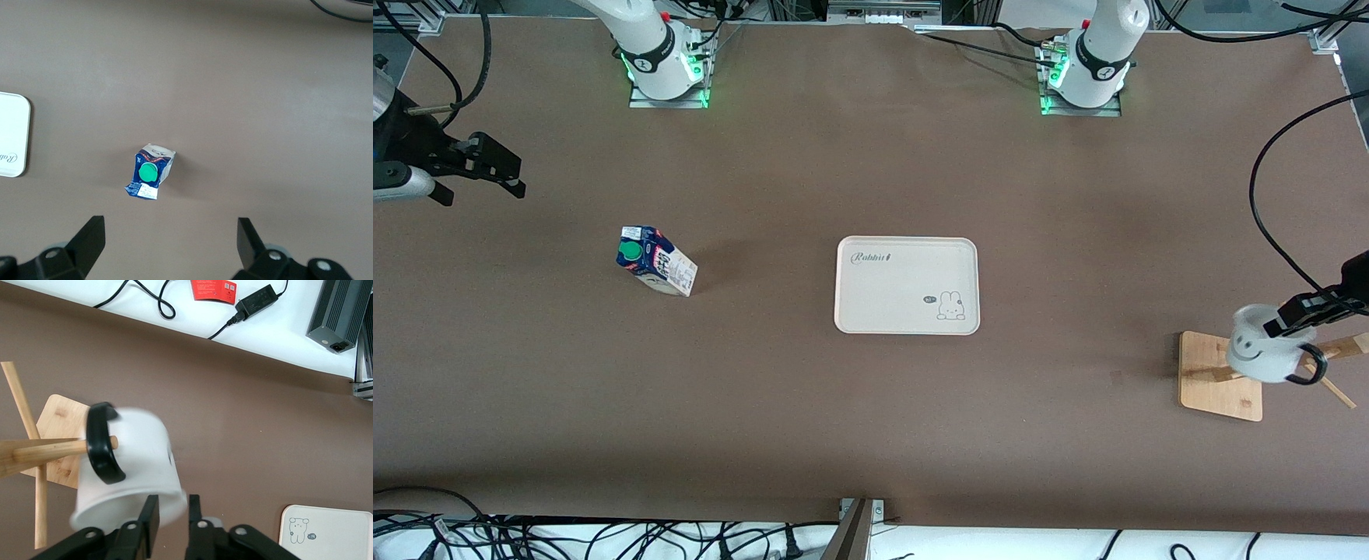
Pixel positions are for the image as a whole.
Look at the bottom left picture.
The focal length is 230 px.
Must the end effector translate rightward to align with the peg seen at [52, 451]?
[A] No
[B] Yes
A
